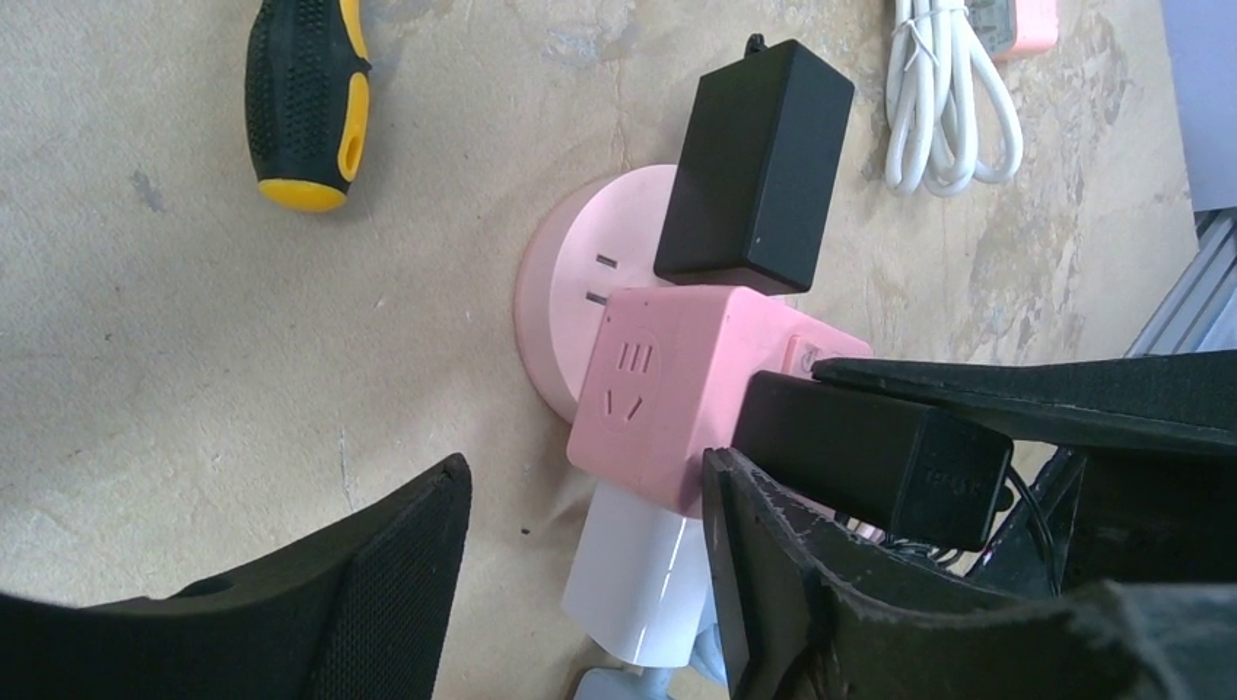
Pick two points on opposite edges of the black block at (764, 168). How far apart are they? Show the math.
Real size ≈ 5.0 cm
Opposite edges: (683, 150), (833, 185)
Size in the image = sqrt((833 - 683)^2 + (185 - 150)^2) = 154 px
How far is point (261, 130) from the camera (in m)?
0.152
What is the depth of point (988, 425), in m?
0.129
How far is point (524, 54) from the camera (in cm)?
21.2
